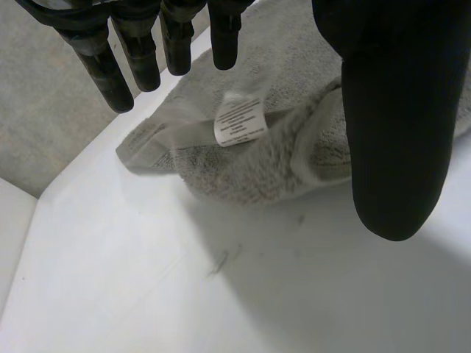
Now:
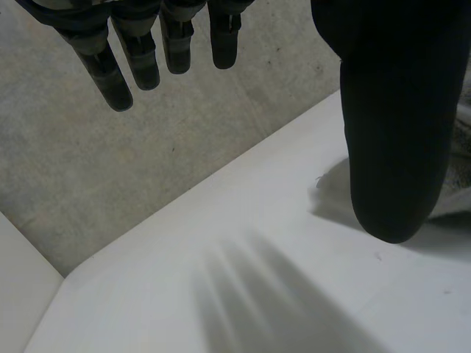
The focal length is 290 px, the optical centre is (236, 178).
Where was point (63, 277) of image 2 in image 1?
[37, 198]
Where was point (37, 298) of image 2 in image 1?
[16, 216]
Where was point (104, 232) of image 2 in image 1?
[65, 148]
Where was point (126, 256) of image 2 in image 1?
[93, 161]
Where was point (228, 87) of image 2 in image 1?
out of view
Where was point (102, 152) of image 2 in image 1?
[33, 58]
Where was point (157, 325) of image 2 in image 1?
[137, 196]
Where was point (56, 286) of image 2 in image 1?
[32, 206]
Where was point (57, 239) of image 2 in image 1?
[16, 162]
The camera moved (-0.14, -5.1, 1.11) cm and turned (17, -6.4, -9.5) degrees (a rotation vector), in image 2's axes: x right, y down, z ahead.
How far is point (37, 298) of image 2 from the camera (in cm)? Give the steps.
Same point in image 1: (16, 216)
Lens distortion: small
With the camera's turn undone = (16, 216) rotated by (-17, 6.4, 9.5) degrees = (41, 267)
Disparity in y = 267 - 298 = -31 px
Pixels from centre = 267 - 178 = 89 px
Depth = (focal length × move down - pixels from centre × move ahead) / disparity = (290 × (-5.1) - 89 × 1.11) / (-31) = (-1479 - 98.79) / (-31) = -1577.79 / (-31) = 50.9 cm
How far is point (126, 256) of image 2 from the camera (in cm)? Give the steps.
Same point in image 1: (93, 161)
Lens distortion: small
With the camera's turn undone = (93, 161) rotated by (-17, 6.4, 9.5) degrees = (127, 226)
Disparity in y = 226 - 256 = -30 px
Pixels from centre = 226 - 178 = 48 px
Depth = (focal length × move down - pixels from centre × move ahead) / disparity = (290 × (-5.1) - 48 × 1.11) / (-30) = (-1479 - 53.28) / (-30) = -1532.28 / (-30) = 51.1 cm
